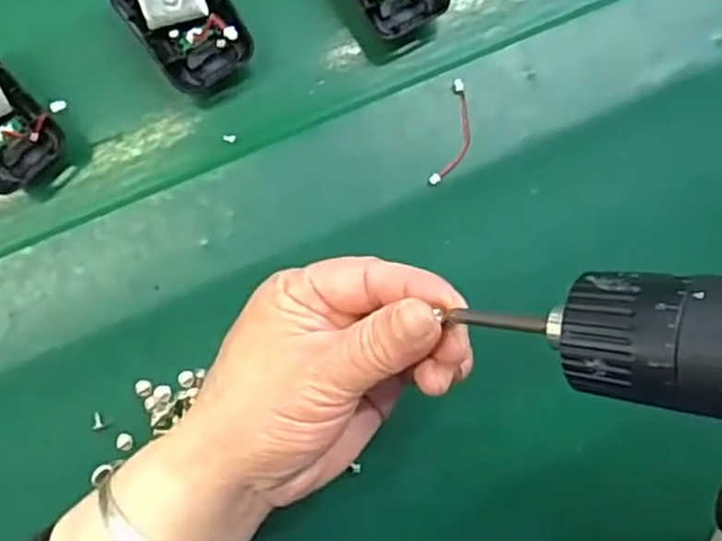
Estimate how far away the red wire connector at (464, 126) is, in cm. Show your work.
Endpoints: (460, 78), (433, 186)
Physical size ~ 5.4 cm
Apparent size = sqrt((460 - 433)**2 + (186 - 78)**2) = 111 px
Focal length ~ 740 px
Distance from the camera = focal length * physical size / apparent size = 740 * 5.4 / 111 = 36.0 cm
